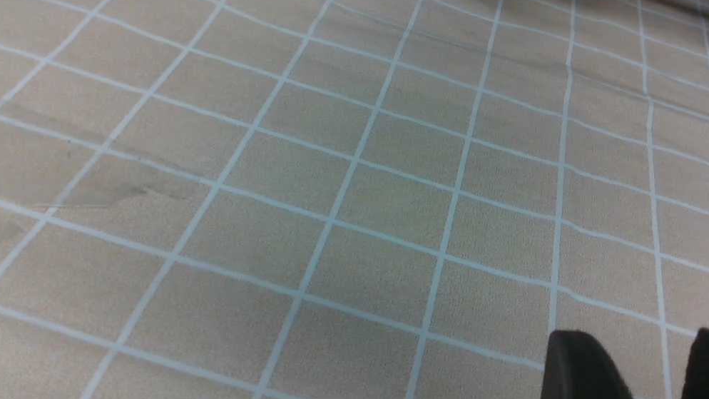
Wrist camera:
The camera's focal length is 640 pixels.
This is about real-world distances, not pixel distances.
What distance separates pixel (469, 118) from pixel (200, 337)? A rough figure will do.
About 0.18 m
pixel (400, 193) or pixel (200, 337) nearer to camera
Pixel (200, 337)
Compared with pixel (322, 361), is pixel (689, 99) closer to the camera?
No
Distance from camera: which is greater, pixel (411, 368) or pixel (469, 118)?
Pixel (469, 118)
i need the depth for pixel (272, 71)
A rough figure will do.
About 0.32 m
